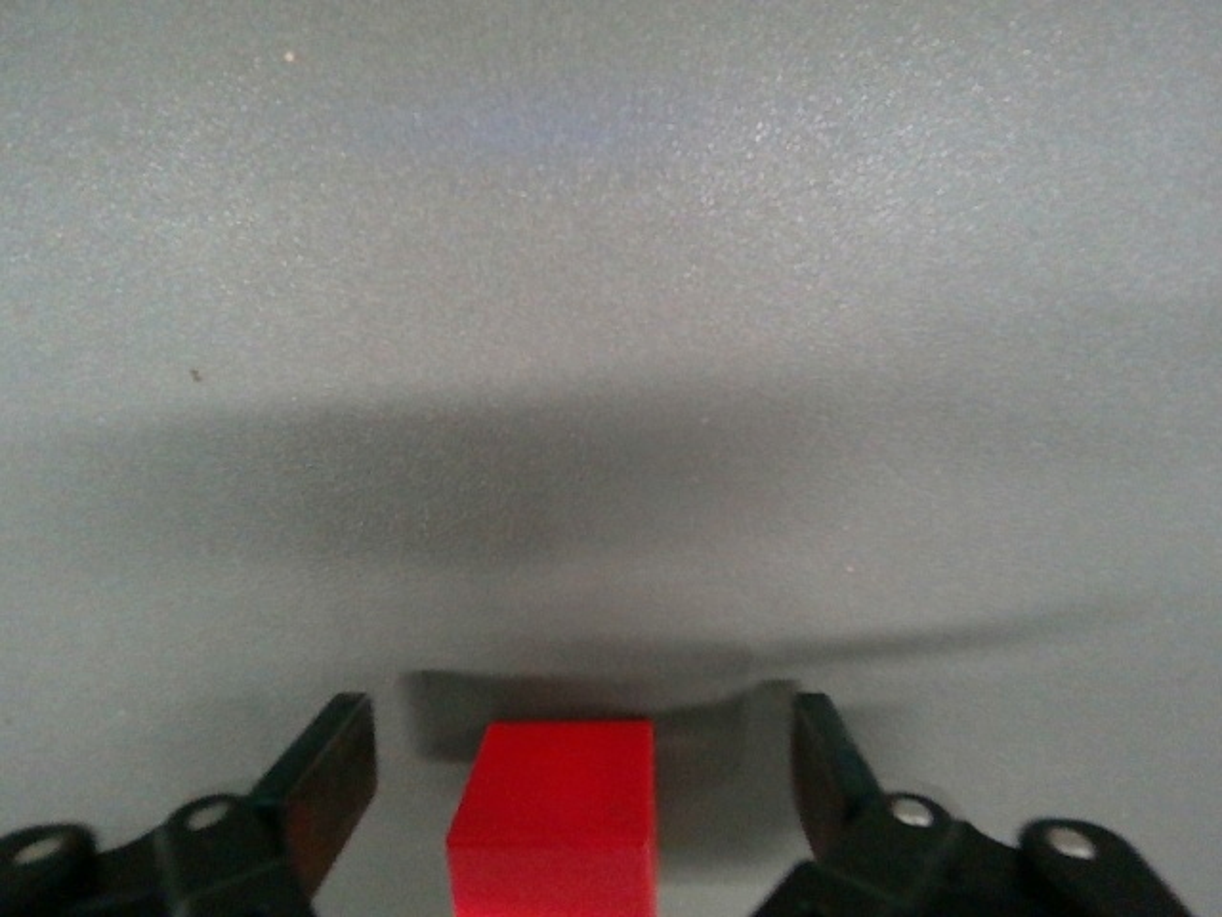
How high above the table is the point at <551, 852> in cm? 3.5 cm.
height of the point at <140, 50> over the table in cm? 0.0 cm.
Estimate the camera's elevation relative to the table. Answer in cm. 13.9 cm.
